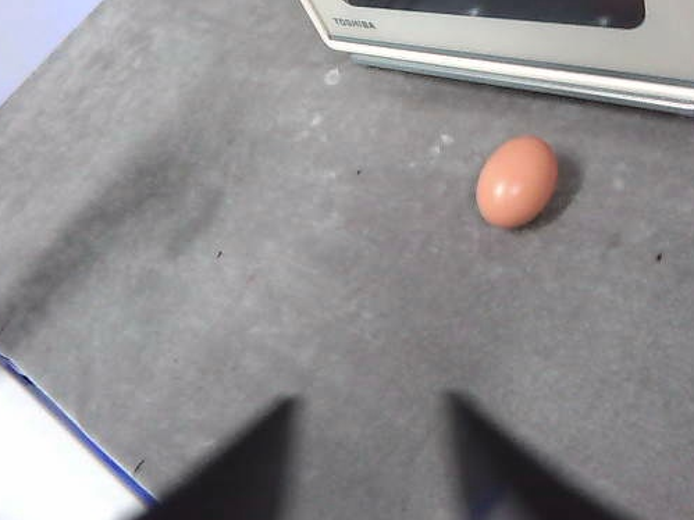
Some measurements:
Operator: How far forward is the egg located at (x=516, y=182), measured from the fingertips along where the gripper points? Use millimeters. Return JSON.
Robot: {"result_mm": 239}
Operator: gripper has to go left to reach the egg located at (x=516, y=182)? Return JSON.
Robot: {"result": false}
